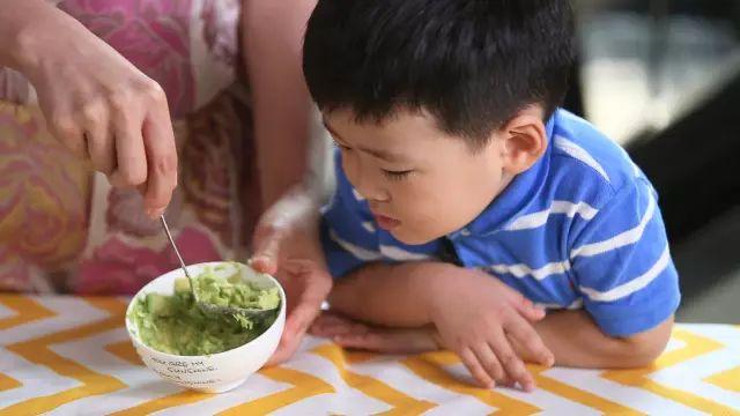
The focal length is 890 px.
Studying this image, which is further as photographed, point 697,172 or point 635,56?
point 635,56

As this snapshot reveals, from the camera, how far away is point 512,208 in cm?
90

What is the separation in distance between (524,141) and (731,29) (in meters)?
1.49

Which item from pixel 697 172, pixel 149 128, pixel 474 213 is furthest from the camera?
pixel 697 172

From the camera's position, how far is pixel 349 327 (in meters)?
1.00

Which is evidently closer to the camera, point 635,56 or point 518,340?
point 518,340

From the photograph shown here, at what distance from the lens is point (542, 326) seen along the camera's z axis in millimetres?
959

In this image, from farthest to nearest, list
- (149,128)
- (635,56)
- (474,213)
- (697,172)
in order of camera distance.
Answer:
(635,56)
(697,172)
(474,213)
(149,128)

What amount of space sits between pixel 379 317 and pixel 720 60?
1.42 m

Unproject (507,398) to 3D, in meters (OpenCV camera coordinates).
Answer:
(0.14, 0.19, 0.90)

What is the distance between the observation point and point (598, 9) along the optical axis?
2.16 meters

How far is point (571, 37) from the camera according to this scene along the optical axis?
823mm

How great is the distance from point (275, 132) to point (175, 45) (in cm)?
15

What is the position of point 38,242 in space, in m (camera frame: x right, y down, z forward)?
(-0.39, 0.04, 1.04)

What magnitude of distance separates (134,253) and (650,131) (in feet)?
3.81

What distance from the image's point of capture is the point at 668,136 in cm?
175

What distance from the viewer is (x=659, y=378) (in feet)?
3.02

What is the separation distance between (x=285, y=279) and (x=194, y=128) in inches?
8.2

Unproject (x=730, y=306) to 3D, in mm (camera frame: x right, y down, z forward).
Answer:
(560, 154, 1387)

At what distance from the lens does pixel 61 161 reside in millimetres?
1022

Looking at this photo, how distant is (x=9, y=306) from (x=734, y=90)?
5.01 feet

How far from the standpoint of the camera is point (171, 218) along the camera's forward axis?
1.05 metres
